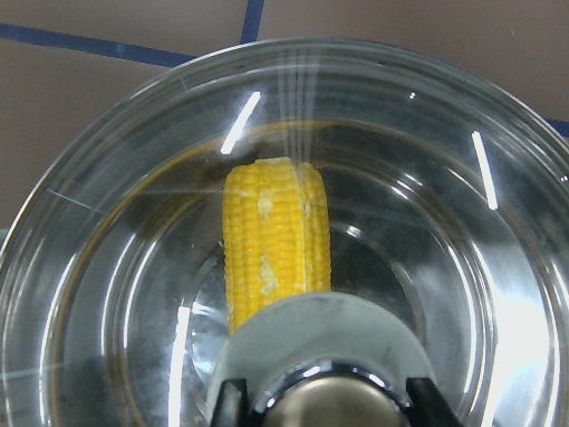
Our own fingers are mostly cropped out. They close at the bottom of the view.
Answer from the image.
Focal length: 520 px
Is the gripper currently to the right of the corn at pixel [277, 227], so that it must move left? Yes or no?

Yes.

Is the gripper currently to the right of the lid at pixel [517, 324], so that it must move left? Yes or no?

No.

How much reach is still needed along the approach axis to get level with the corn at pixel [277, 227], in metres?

Approx. 0.072 metres.

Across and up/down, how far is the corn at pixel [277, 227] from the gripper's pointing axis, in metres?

You'd move 0.017 metres to the left and 0.049 metres up.

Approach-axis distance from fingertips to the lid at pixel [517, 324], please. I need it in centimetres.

Close to 7.6 centimetres.

